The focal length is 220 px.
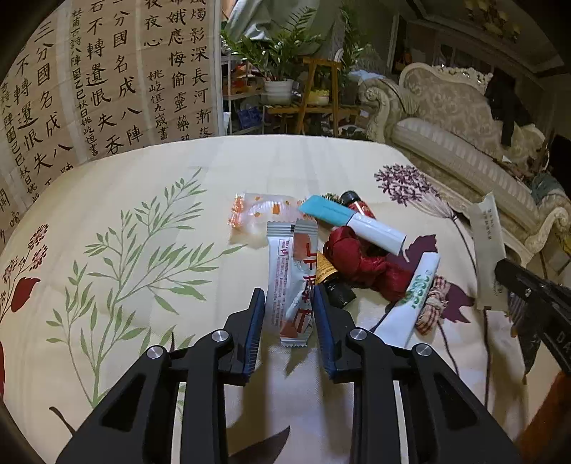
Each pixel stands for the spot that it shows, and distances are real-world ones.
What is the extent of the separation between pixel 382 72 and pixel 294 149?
3887 millimetres

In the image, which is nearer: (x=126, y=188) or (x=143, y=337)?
(x=143, y=337)

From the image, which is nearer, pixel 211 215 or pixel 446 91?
pixel 211 215

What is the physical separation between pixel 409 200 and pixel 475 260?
0.11 metres

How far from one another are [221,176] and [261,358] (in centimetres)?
20.5

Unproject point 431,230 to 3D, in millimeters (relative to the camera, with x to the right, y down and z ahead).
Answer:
(155, -10, 199)

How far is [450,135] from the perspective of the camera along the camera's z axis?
1.11 meters

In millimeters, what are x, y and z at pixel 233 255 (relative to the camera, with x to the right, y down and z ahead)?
(-42, 12, 167)

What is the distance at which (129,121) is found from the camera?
0.56 m

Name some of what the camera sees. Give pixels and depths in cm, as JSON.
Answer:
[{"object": "crumpled red ribbon", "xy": [360, 261], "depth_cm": 14.3}, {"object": "blue-and-white box", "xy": [352, 223], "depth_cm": 16.2}, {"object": "black cap", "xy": [330, 278], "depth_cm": 13.6}, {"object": "tablecloth", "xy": [143, 321], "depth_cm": 12.1}, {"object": "white-and-orange sachet", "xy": [291, 275], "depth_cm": 11.5}]

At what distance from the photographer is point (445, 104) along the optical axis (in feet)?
4.07

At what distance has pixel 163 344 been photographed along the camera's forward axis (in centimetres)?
11.4

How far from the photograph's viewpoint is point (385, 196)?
0.766 ft

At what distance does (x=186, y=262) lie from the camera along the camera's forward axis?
0.16m

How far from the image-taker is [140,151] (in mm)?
308

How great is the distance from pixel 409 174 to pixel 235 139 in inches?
10.87

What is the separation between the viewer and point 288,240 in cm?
12.0

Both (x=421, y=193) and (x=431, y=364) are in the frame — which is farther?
(x=421, y=193)
